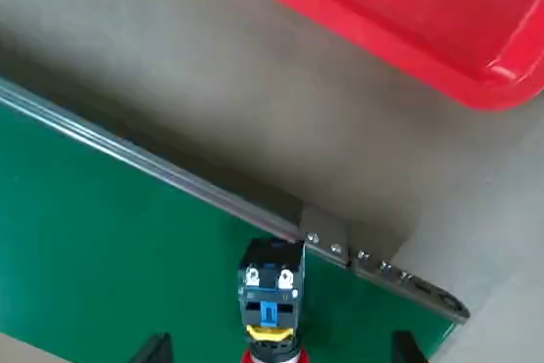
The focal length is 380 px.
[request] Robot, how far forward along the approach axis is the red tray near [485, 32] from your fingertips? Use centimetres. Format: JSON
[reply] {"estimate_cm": 9}
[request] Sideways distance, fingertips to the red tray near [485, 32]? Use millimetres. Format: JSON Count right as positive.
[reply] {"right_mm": 117}
